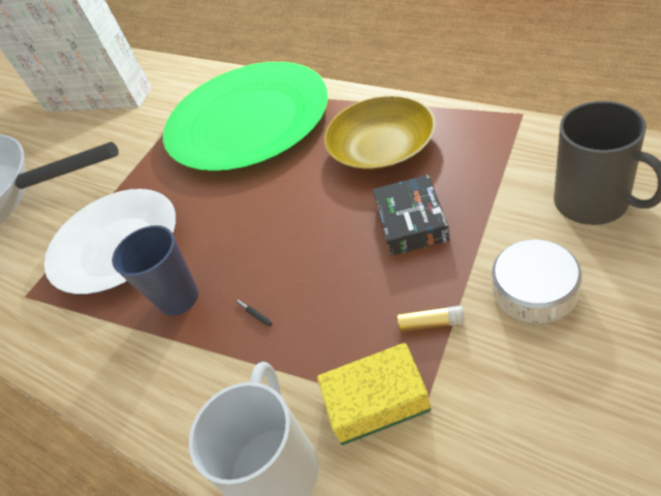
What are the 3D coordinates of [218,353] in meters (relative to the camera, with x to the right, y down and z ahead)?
(-0.120, 0.114, 0.630)

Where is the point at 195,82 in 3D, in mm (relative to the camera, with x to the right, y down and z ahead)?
(-232, -287, 1013)

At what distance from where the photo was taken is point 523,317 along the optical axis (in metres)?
0.560

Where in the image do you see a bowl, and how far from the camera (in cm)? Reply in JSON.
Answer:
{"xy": [379, 131], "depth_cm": 80.5}

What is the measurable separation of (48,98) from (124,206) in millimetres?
365

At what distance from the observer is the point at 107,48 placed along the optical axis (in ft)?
3.027

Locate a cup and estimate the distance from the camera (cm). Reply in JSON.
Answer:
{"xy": [162, 279], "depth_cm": 62.3}

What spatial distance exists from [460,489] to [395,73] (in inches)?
85.93

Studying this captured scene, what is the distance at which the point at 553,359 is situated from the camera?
1.763 ft

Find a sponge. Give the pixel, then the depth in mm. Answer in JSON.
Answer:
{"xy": [373, 394], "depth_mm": 518}

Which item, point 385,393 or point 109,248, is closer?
point 385,393

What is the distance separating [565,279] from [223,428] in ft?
1.133

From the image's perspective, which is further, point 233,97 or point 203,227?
point 233,97

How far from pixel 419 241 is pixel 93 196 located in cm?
50.1

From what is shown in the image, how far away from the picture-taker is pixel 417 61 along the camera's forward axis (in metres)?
2.469

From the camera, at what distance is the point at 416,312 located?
58.5 centimetres

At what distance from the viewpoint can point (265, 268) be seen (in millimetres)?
694

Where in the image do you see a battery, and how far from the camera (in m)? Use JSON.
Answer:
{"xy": [431, 318], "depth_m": 0.576}

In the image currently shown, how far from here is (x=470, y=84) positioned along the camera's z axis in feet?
7.497

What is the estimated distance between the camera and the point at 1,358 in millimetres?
699
